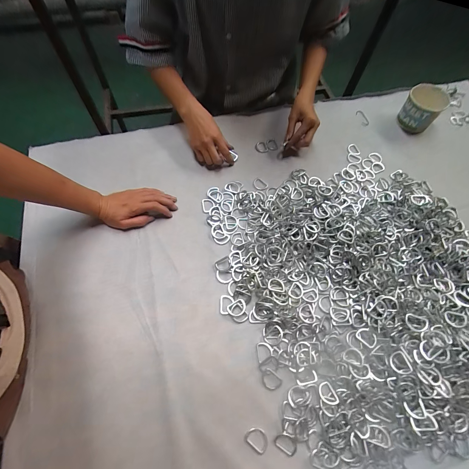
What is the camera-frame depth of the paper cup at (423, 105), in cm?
63.5
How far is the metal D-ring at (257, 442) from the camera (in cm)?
38.2
